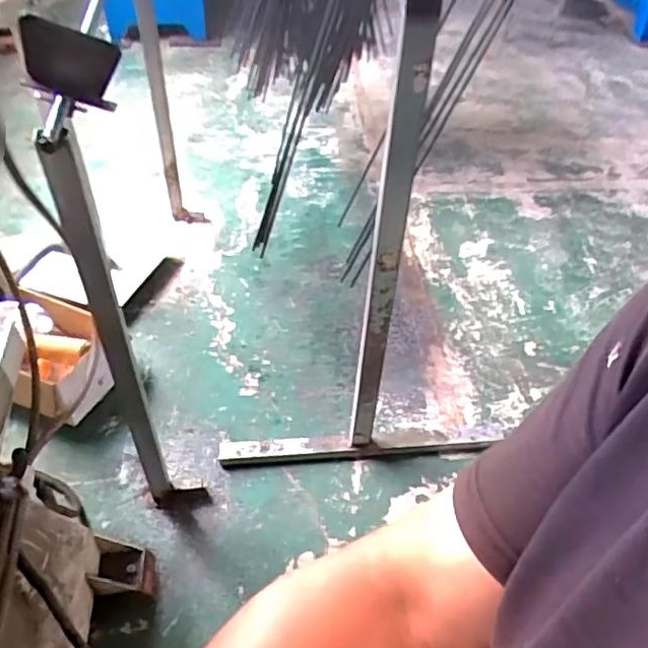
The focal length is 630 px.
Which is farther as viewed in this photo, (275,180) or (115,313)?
(275,180)

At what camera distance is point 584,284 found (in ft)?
7.25

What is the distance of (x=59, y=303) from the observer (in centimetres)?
184.8

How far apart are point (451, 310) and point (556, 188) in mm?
842

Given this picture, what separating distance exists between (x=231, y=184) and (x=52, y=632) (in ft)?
6.61

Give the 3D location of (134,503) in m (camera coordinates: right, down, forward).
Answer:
(-0.492, 0.466, 1.602)

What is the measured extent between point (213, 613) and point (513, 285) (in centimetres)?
145.5

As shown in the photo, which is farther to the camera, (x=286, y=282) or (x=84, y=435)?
(x=286, y=282)

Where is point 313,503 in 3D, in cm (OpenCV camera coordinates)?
(-2.9, 47.7, 164.8)

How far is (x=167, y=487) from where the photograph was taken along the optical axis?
161.9 cm

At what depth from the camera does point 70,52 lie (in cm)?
88.8

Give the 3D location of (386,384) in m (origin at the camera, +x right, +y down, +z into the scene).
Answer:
(0.193, 0.188, 1.936)

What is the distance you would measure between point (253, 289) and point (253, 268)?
147mm

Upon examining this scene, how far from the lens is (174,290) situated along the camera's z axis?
2.21 metres

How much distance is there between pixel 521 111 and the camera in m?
2.59

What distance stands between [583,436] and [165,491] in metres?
1.50

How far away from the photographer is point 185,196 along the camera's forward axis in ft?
8.45

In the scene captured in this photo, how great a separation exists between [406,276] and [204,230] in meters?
0.83

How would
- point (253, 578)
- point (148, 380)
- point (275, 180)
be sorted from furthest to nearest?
point (275, 180) > point (148, 380) > point (253, 578)

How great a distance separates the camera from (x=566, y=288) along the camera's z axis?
2.19 meters

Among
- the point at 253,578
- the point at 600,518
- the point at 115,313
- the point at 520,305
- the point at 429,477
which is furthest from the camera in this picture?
the point at 520,305

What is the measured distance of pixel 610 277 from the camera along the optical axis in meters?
2.25

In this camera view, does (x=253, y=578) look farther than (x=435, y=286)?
No
